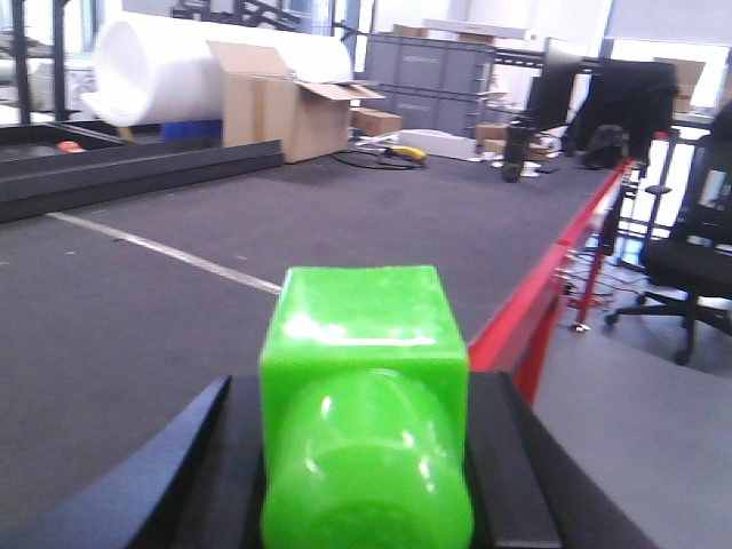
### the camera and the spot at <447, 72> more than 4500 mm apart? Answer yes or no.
No.

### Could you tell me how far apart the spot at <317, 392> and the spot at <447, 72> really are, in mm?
Approx. 2362 mm.

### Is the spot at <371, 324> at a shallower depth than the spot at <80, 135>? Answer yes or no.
Yes.

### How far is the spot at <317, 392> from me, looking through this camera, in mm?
Approx. 87 mm.

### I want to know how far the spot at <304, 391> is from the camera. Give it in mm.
Approx. 88 mm.

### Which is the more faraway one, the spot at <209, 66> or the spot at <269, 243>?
The spot at <209, 66>.

